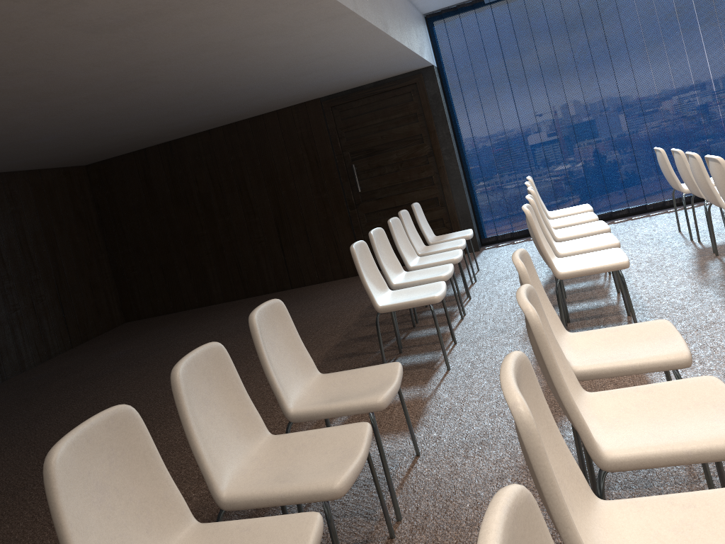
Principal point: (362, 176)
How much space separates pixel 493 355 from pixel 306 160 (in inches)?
194

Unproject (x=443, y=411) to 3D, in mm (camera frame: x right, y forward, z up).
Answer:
(441, 3374, -1278)

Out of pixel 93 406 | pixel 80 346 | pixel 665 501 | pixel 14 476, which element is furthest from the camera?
pixel 80 346

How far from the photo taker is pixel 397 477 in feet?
9.17

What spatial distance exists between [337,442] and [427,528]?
1.76 feet

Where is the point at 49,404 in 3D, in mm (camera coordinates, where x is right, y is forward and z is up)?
(-2845, 5635, -2076)

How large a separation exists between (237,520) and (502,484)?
1202 millimetres

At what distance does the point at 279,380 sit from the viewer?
267 centimetres

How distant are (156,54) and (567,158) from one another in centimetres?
543

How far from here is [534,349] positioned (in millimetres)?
1809

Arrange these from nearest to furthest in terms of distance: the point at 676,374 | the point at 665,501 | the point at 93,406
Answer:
the point at 665,501 < the point at 676,374 < the point at 93,406

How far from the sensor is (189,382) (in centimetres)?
213

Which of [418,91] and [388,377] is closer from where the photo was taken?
[388,377]

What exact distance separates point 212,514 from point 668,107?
6789 millimetres

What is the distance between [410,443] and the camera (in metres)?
3.09

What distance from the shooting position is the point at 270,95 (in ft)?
23.5

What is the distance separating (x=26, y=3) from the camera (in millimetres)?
2758

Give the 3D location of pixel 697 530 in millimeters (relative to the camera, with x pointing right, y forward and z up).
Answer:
(717, 1327, -758)

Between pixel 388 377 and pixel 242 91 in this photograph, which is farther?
pixel 242 91

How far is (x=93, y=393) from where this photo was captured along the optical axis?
5641 mm

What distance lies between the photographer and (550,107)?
7.81 m

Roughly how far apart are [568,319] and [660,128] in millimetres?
4193
